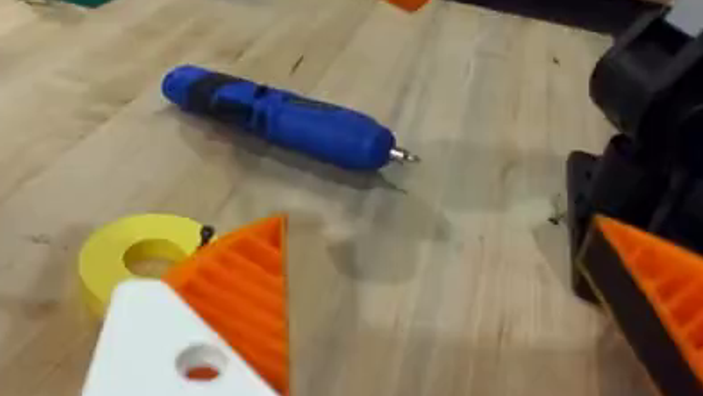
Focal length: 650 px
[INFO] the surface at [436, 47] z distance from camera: 79 cm
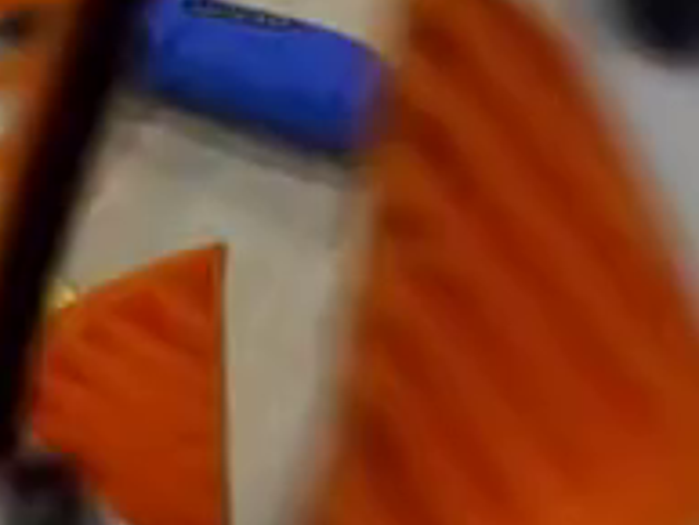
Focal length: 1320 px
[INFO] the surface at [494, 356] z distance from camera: 12 cm
